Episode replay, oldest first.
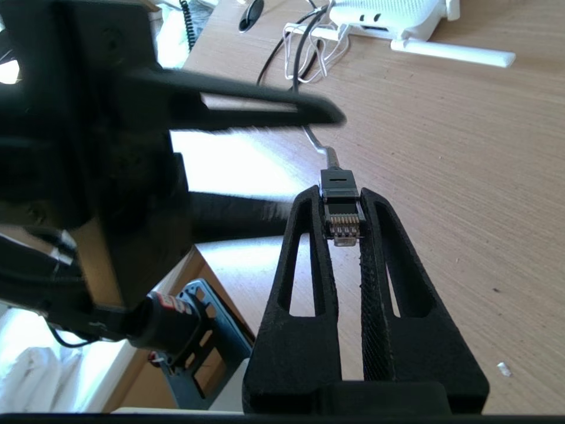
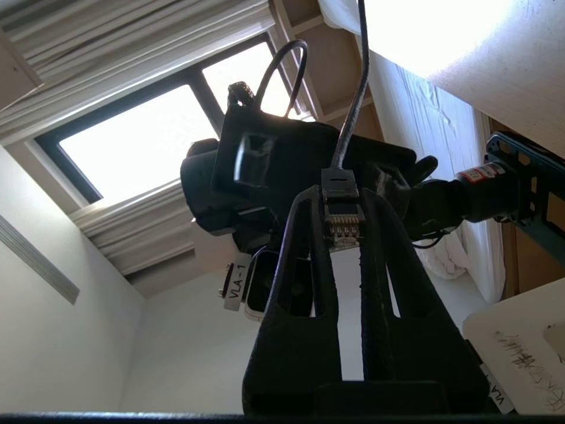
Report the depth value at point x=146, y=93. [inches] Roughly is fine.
108
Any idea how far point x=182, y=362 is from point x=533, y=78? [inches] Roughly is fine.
110
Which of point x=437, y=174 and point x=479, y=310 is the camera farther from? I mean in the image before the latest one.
point x=437, y=174
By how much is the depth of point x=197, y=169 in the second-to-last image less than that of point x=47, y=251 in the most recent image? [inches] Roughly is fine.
72
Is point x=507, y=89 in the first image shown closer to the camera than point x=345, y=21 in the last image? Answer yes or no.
yes
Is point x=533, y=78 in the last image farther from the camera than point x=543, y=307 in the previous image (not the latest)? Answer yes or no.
yes
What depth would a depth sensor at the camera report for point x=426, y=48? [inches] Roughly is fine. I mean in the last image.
29
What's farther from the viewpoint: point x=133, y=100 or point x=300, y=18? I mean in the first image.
point x=300, y=18
